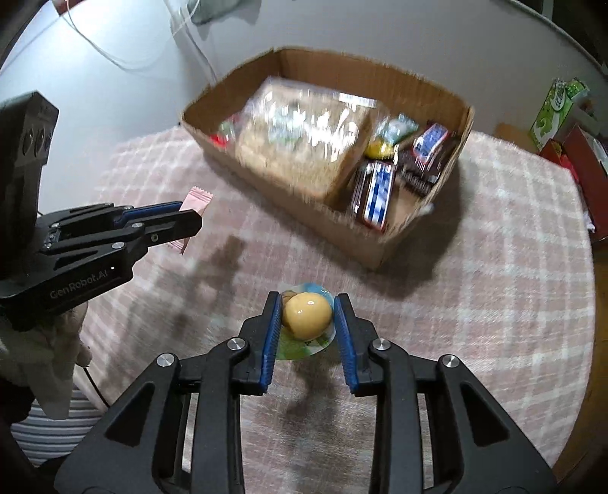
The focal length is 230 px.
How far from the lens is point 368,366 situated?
70 mm

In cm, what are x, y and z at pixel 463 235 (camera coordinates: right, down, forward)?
(13.1, -0.4, 16.2)

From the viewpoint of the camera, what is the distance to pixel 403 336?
14.5 centimetres

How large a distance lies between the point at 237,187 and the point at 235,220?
0.038 m

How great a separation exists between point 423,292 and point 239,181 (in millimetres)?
197

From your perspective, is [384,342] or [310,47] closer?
[384,342]

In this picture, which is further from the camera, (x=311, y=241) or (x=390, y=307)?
(x=311, y=241)

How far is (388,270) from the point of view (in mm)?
166

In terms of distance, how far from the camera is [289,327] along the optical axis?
0.114m

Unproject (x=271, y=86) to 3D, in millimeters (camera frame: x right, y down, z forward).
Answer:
(-30, -138, 176)

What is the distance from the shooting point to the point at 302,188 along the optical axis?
162mm

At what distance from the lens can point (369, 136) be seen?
0.502ft

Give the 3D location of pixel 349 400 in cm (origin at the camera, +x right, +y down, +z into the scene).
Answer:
(3.1, 11.1, 13.3)

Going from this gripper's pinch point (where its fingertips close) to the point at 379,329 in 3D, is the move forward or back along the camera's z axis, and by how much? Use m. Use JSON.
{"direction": "forward", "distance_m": 0.022}

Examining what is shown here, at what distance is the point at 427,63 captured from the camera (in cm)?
42.5

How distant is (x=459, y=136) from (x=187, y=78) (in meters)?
0.736

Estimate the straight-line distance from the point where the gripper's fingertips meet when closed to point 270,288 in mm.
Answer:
57

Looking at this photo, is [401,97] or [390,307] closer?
[390,307]

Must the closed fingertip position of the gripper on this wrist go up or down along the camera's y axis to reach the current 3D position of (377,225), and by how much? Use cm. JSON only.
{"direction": "up", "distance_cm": 4.7}

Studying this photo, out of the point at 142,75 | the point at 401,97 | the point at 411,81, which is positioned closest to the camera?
the point at 411,81

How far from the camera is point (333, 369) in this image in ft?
0.474

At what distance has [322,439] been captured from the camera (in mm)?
123

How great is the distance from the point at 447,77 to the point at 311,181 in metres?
0.626

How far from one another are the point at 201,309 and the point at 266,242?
8.2 centimetres

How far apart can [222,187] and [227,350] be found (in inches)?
7.56

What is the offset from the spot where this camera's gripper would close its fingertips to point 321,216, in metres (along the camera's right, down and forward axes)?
(0.008, -0.050, 0.006)

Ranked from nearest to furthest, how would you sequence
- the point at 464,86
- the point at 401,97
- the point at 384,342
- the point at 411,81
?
the point at 384,342 → the point at 411,81 → the point at 401,97 → the point at 464,86
